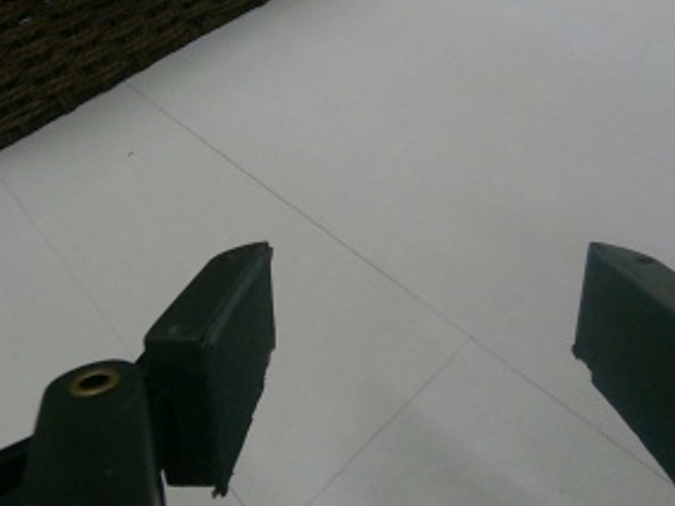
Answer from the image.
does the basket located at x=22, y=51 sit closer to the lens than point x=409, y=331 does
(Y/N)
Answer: N.
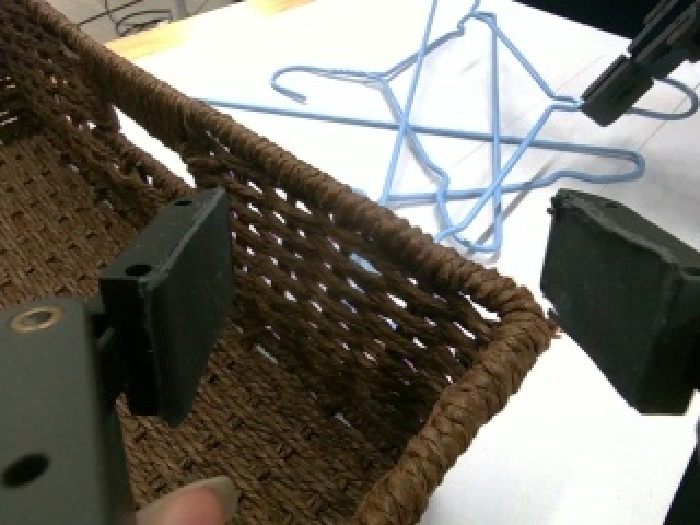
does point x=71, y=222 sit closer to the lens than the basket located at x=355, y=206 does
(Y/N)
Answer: N.
